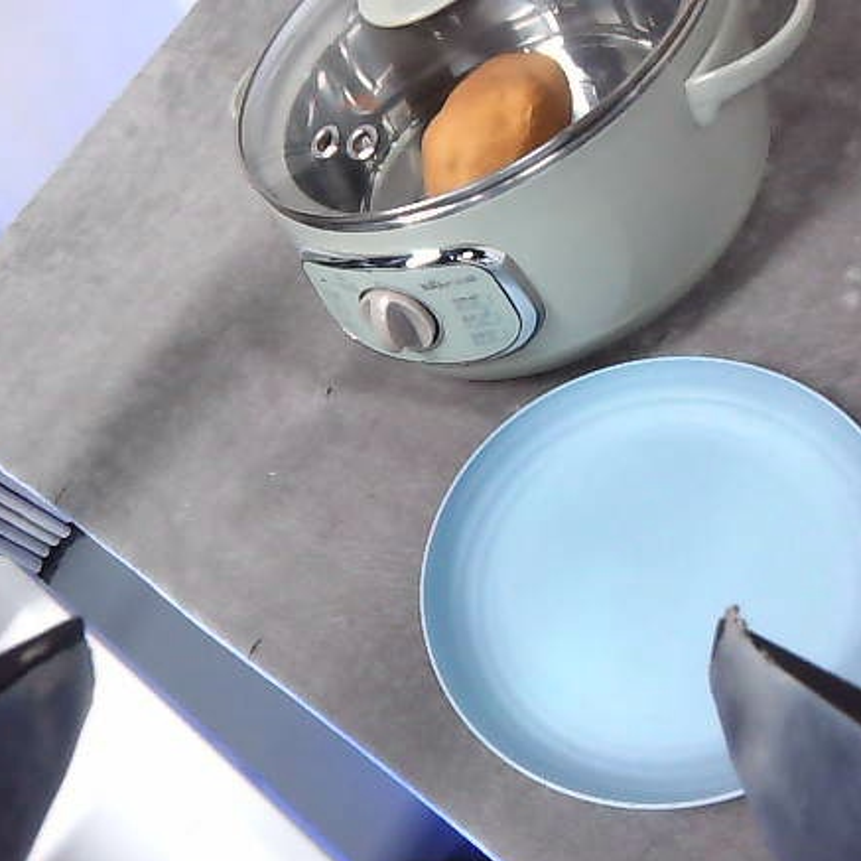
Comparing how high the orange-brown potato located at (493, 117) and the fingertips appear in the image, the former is higher.
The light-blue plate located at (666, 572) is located 27.3 centimetres from the end effector's fingertips.
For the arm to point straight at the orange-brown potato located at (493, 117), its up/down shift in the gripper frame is 7.6 centimetres up.
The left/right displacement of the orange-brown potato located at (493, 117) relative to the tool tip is 4.3 centimetres to the right.
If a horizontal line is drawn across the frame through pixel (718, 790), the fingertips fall above it.
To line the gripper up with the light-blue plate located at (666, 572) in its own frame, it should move 11.3 centimetres to the right and 10.7 centimetres down.
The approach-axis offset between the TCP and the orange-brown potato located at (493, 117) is 34.7 centimetres.
